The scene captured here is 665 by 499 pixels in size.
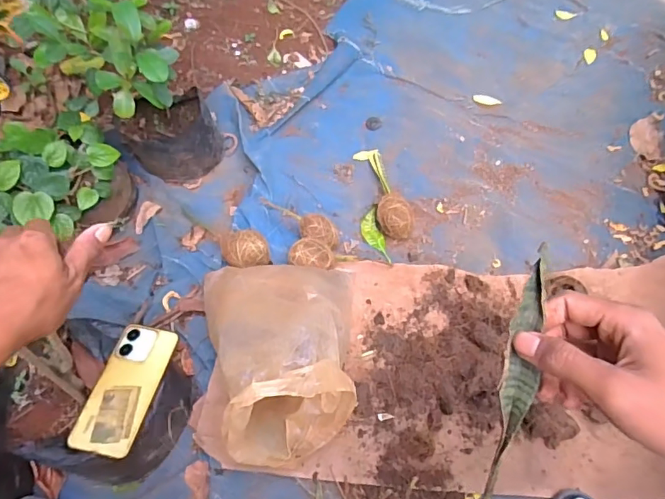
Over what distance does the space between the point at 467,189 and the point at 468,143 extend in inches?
4.91

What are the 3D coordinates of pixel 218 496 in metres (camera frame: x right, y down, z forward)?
(-0.159, 0.345, 0.683)

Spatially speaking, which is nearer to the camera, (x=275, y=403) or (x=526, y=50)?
(x=275, y=403)

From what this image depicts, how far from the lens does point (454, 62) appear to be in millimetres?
1158

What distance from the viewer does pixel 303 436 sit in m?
0.689

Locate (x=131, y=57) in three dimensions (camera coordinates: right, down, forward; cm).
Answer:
(-30.5, -29.2, 74.3)

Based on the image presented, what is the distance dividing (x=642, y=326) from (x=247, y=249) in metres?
0.631

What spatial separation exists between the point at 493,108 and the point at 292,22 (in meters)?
0.508

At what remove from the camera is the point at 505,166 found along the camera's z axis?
1.044m

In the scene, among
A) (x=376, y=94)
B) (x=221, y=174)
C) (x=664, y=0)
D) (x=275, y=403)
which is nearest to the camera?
(x=275, y=403)

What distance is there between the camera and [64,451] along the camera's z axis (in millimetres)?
583

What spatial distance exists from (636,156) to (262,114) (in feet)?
2.607

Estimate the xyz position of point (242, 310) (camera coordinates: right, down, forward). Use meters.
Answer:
(-0.129, 0.087, 0.701)

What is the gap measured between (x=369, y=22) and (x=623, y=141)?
626 millimetres

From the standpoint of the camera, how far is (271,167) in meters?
0.956

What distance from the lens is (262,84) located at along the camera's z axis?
1053 mm

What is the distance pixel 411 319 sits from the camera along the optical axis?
85.1cm

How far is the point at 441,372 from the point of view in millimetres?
786

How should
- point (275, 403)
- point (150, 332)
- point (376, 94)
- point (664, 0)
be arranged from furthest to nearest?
point (664, 0), point (376, 94), point (275, 403), point (150, 332)

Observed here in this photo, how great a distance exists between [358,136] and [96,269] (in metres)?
0.576

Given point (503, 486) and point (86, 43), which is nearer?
point (503, 486)

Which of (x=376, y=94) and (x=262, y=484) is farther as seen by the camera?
(x=376, y=94)

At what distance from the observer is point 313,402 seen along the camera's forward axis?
668 millimetres
